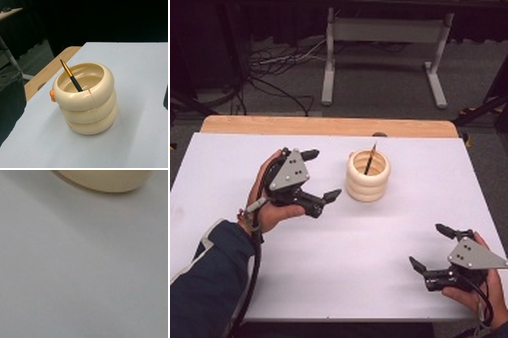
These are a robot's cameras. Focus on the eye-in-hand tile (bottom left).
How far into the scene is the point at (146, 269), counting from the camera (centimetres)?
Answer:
It's roughly 22.9 centimetres from the lens.
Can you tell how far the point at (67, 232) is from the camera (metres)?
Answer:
Close to 0.228 metres.
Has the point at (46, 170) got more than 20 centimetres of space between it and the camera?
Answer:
yep
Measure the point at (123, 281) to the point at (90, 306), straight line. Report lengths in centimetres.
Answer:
I'd say 3.4 centimetres.
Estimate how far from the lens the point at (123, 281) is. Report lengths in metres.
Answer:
Approximately 0.214 metres.
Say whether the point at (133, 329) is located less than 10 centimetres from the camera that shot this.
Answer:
nope
